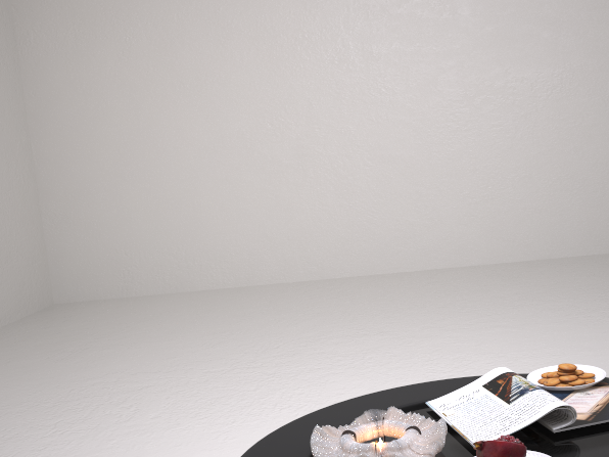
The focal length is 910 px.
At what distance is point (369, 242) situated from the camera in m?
6.46

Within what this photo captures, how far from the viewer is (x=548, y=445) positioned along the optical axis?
1622 millimetres

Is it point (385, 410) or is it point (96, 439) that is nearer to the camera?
point (385, 410)

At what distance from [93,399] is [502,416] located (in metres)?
2.73

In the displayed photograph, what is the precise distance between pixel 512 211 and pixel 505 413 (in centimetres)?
466

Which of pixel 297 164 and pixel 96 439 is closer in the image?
pixel 96 439

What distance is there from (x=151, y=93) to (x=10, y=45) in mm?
1090

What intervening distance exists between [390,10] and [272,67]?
0.93 metres

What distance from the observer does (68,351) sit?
5183 millimetres

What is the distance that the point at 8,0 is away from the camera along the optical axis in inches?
265

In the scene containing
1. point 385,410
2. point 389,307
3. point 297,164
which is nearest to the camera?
point 385,410

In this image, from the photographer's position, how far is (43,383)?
4.49m

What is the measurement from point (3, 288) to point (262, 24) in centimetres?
255

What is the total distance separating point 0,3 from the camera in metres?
6.62

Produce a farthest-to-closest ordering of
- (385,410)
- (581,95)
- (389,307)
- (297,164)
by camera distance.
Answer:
(297,164) → (581,95) → (389,307) → (385,410)

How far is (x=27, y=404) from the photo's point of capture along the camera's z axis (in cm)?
415

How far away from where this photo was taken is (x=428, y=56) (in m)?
6.22

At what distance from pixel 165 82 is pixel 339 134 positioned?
134 cm

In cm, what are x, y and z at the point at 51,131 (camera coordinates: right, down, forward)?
(-187, -72, 682)

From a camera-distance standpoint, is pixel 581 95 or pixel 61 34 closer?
pixel 581 95

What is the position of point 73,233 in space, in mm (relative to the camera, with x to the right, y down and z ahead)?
(-1726, 36, 6892)

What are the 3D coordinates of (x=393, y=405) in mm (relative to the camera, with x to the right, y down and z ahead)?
(192, 378, 1941)

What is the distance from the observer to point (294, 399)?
3.67m
